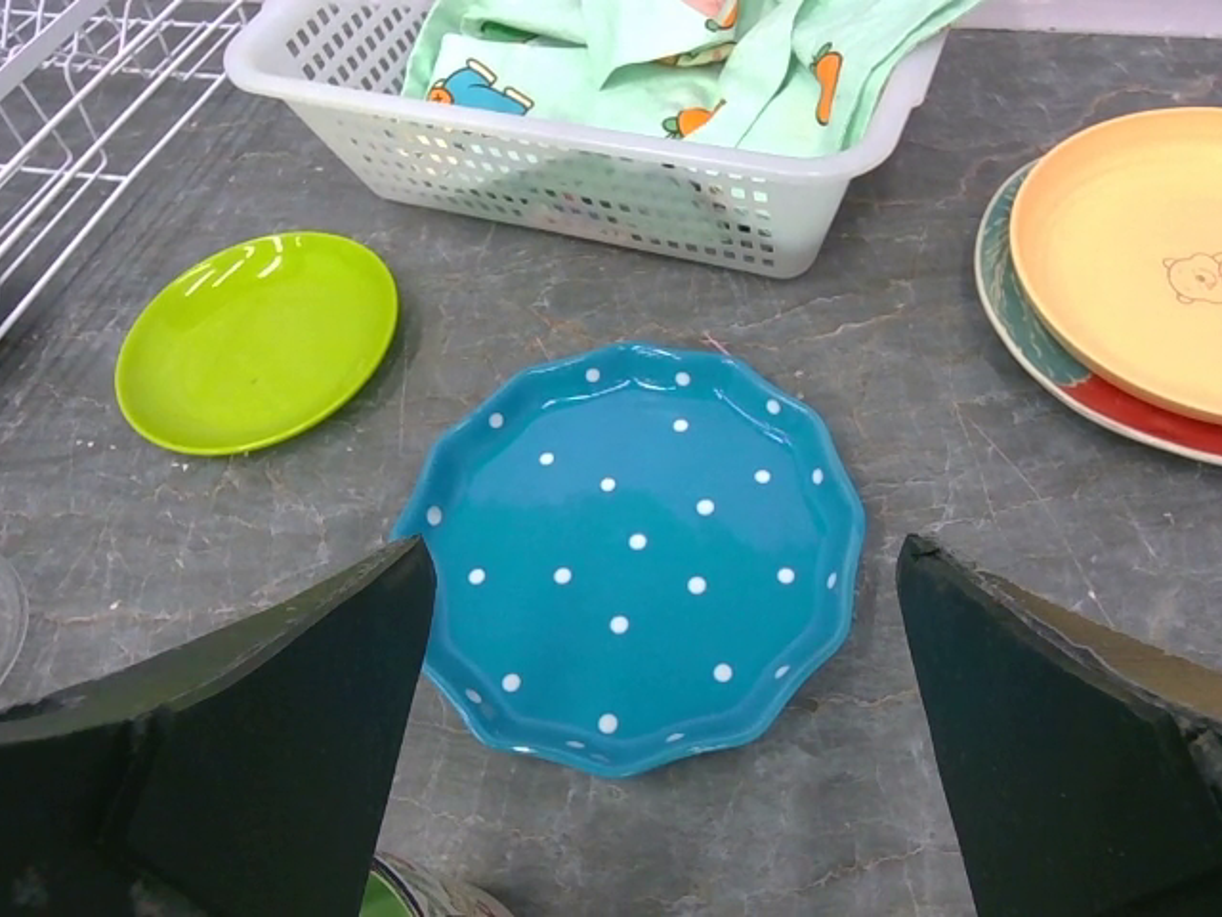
<question>If the camera pans right, does the lime-green plate near (256, 342) leave the frame earlier or later than whatever is at the centre right now? Return JSON.</question>
<answer>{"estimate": "earlier"}</answer>
<question>Which side of the image has the dish rack near (16, 81) in it, left or right? Return JSON.</question>
<answer>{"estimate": "left"}</answer>
